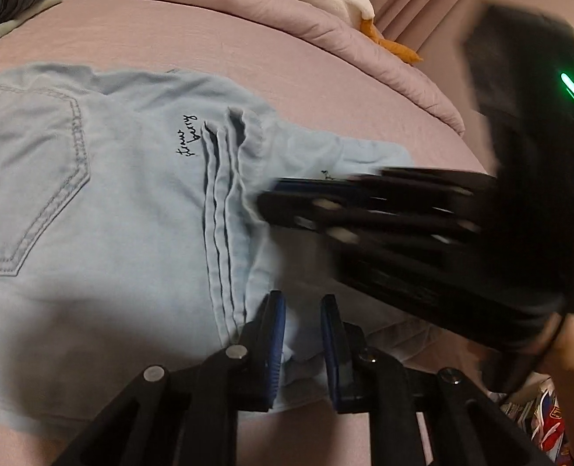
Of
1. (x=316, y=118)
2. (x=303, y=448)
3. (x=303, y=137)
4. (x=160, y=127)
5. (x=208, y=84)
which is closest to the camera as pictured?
(x=303, y=448)

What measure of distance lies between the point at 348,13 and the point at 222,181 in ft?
2.383

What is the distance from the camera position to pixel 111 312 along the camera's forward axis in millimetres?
77

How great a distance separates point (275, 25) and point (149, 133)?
45.4 cm

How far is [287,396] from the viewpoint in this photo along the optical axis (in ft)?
0.329

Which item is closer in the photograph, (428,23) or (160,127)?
(160,127)

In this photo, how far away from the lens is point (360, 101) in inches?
13.90

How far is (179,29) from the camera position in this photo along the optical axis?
0.809 ft

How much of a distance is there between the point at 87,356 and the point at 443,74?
154.9 cm

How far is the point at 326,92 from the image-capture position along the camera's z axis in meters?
0.308

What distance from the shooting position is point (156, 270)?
0.095 m

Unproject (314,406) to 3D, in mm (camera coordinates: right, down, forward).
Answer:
(11, 78, 103)

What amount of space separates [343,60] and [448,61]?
3.283 ft

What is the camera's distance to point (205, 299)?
3.92 inches

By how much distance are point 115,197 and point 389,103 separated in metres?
0.490

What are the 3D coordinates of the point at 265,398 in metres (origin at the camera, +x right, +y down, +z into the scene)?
(-0.006, 0.043, 0.061)

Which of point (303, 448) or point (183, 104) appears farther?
point (183, 104)

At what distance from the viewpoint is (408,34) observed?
106.9 cm

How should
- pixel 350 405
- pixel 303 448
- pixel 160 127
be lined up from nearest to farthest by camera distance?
pixel 350 405 → pixel 303 448 → pixel 160 127

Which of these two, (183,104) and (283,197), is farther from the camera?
(183,104)

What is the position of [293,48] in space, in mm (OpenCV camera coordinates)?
(6, -311, 378)

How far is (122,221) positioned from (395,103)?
54.1cm

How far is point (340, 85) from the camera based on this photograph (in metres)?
0.355
